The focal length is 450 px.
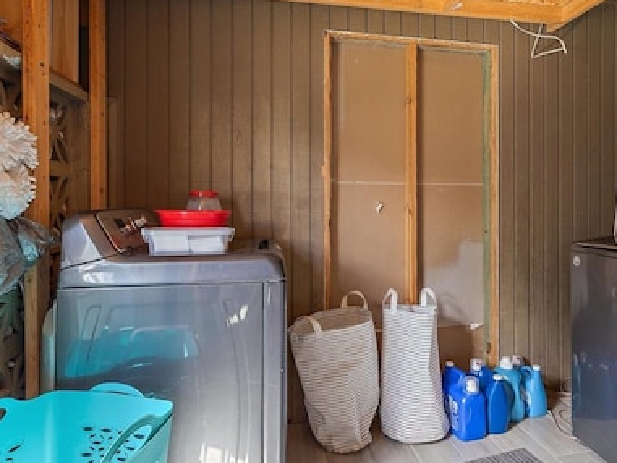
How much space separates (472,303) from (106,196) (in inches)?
79.1

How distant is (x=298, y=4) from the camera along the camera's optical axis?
232cm

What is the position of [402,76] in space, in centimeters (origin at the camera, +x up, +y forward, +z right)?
(87, 243, 53)

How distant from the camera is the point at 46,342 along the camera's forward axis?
158 centimetres

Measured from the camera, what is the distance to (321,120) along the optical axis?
2375mm

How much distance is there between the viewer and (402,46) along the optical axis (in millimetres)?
2425

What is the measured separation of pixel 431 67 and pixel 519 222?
3.41 feet

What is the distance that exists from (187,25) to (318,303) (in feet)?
5.12

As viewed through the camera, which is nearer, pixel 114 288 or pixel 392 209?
pixel 114 288

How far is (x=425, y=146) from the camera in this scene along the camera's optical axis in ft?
8.18

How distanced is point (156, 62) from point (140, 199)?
0.68 meters

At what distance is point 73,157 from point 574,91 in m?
2.69

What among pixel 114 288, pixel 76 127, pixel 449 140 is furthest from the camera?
pixel 449 140

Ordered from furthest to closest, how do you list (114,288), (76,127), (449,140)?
(449,140) > (76,127) > (114,288)

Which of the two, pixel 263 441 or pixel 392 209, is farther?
pixel 392 209

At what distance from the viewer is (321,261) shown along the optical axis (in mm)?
2423

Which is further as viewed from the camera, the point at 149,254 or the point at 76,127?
the point at 76,127

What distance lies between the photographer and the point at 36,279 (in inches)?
65.2

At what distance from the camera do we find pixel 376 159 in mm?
2448

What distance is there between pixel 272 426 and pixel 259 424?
0.04 metres

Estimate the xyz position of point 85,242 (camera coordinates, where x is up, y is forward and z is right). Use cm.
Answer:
(-3, 154, -69)

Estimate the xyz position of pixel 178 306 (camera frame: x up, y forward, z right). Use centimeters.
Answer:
(-23, 153, -40)

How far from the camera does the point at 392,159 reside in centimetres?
246
